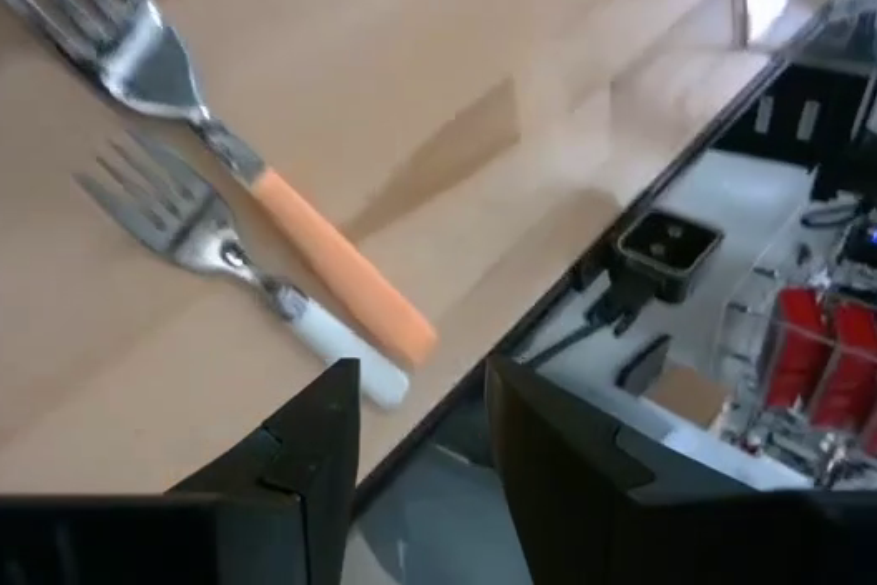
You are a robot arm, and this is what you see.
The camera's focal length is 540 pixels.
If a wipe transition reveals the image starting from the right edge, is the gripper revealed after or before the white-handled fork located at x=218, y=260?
before
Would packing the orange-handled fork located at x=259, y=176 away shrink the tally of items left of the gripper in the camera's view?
yes
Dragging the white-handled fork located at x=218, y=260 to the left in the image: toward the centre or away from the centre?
away from the centre
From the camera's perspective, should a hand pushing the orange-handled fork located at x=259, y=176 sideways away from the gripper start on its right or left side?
right
